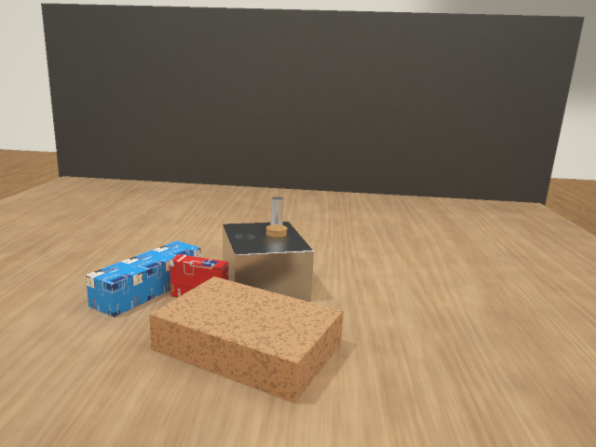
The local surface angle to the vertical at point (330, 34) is 0°.
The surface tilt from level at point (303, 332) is 0°.
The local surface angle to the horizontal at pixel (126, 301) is 90°.
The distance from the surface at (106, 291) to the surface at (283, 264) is 200 mm.
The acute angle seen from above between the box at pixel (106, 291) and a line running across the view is 60°.
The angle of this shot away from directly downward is 73°.
